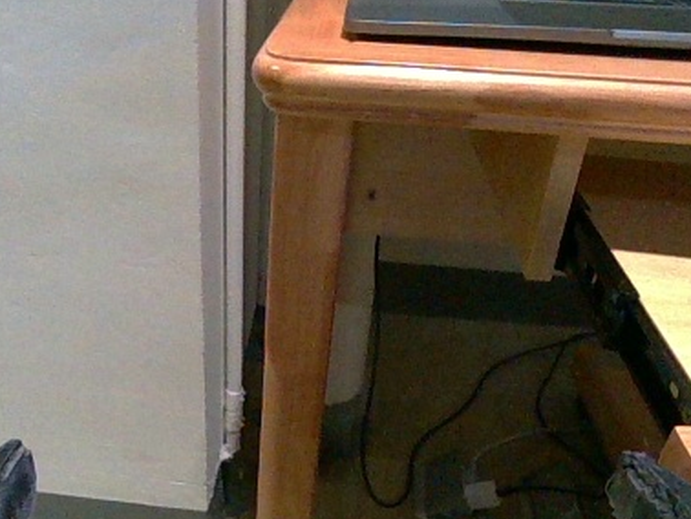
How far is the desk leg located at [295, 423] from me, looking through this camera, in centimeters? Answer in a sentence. The depth of the desk leg located at [295, 423] is 44.3 cm.
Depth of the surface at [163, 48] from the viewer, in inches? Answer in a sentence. The camera sees the surface at [163, 48] at a depth of 25.7 in.
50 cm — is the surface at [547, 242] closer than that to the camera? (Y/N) Y
